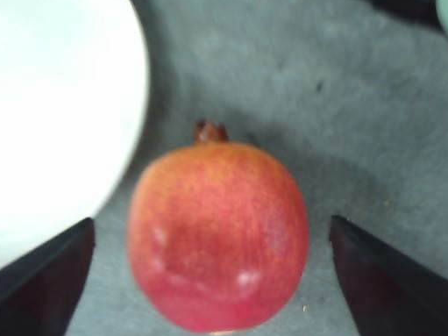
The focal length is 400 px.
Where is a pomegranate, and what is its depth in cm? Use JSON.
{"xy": [216, 237], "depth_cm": 13.8}
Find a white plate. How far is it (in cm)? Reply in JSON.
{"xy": [35, 61], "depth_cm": 24.5}
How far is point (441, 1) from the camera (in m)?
0.172
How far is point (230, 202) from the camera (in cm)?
14.2
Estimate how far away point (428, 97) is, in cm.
20.0
